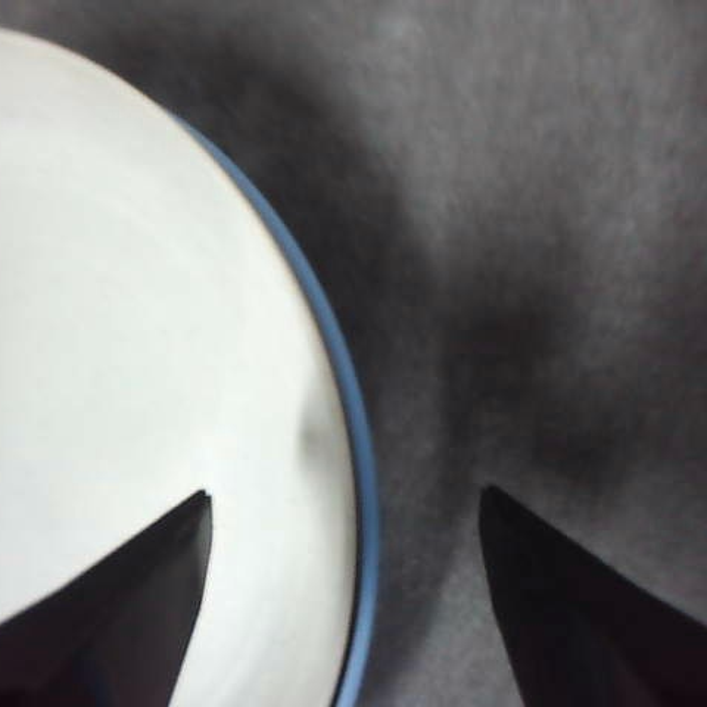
The white plate @ (52, 339) is at a depth of 16.7 cm.
The gripper is lined up with the white plate @ (52, 339) once it moves 7.3 cm left and 1.5 cm up.
